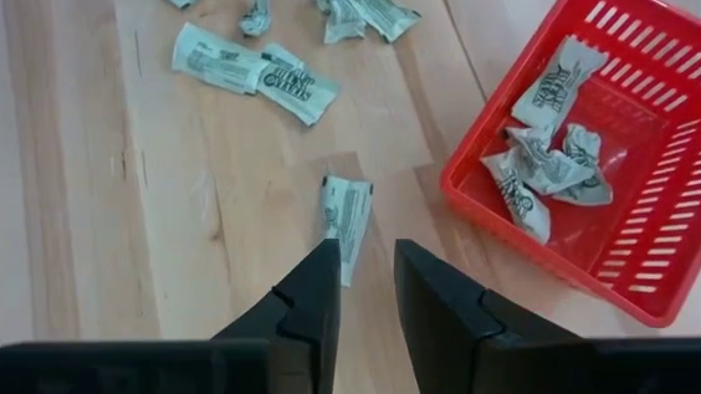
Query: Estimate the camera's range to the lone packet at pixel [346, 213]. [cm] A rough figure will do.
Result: 23 centimeters
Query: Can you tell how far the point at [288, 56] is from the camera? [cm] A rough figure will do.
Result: 26 centimeters
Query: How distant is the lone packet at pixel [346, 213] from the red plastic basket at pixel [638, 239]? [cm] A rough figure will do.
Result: 16 centimeters
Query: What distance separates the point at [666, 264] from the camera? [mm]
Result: 189 millimeters
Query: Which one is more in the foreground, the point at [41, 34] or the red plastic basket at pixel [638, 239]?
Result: The red plastic basket at pixel [638, 239]
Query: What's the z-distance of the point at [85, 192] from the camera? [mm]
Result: 239 millimeters
